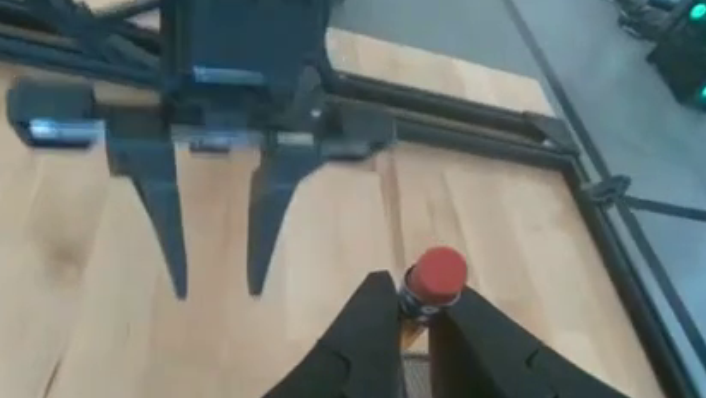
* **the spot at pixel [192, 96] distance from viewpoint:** 256 millimeters.
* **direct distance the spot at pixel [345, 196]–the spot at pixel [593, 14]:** 4187 millimeters.
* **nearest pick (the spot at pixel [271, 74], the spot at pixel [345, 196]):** The spot at pixel [271, 74].
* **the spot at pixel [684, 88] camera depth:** 3525 millimeters.
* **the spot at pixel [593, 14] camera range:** 4069 millimeters.
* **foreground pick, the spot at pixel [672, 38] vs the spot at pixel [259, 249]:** The spot at pixel [259, 249].
